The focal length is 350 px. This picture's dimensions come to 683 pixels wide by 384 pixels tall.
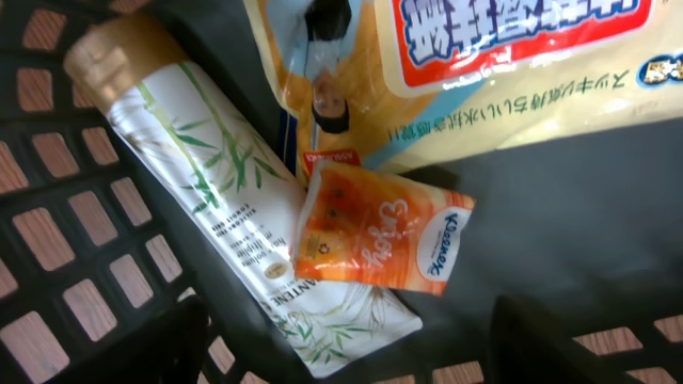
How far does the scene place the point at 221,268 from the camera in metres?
0.212

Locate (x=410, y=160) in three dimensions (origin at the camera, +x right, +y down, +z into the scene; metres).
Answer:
(0.031, -0.015, 0.162)

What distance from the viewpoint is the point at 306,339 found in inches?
7.75

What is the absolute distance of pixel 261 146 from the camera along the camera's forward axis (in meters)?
0.169

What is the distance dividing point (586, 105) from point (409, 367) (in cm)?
16.2

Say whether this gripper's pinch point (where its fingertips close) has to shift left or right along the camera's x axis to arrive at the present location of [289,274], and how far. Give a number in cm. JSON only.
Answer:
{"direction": "left", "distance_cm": 2.6}

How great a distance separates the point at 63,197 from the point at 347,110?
13.2cm

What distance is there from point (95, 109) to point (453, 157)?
0.180 m

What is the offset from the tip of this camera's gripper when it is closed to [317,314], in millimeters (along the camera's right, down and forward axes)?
(-13, 32, 91)

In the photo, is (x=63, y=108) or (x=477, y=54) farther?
(x=63, y=108)

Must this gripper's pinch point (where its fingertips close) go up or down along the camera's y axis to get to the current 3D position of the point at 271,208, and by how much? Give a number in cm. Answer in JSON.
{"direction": "up", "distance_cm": 2.6}

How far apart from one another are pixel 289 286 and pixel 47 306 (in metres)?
0.099

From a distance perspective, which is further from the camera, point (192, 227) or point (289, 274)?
point (192, 227)

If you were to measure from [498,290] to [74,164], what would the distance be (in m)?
0.226

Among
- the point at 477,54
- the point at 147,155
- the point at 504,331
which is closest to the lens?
the point at 504,331

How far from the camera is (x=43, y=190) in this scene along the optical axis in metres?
0.146

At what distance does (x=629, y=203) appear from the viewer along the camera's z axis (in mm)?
169

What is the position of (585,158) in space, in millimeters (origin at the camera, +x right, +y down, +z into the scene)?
(118, -17, 167)

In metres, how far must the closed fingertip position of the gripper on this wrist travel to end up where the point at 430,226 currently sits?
0.072

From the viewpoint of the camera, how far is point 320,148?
0.164 meters

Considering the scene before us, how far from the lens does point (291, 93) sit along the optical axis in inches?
6.14

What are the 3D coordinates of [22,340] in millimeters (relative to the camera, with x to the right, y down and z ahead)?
(-117, 54, 126)

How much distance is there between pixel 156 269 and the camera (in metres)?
0.184

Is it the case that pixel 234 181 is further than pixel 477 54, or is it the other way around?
pixel 234 181

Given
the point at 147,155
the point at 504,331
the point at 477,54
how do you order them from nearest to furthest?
the point at 504,331 < the point at 477,54 < the point at 147,155

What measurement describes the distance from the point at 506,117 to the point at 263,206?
0.378ft

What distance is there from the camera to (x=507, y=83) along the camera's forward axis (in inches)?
5.36
